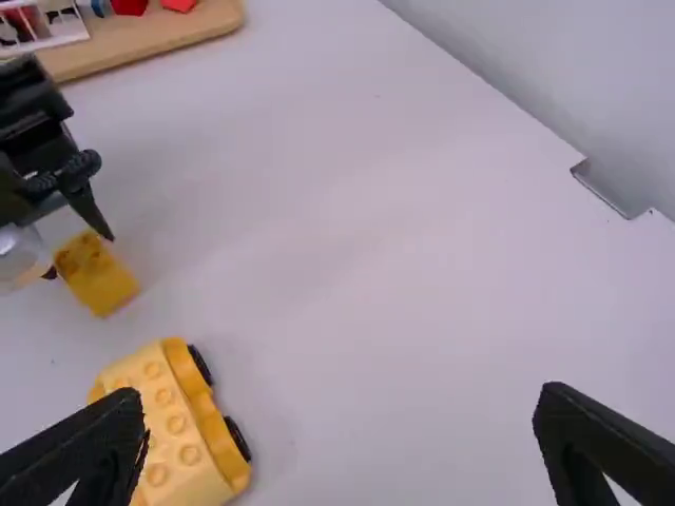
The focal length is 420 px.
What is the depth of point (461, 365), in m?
0.265
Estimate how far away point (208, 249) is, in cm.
30.2
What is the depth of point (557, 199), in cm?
34.3
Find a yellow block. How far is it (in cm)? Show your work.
Position in the image: (101, 284)
Edge pixels: (68, 244), (121, 306)
Size in the image = sqrt((121 - 68)**2 + (306 - 244)**2) = 82 px
Real size ~ 5.2 cm
Distance = focal length * real size / size in the image = 420 * 5.2 / 82 = 26.6 cm
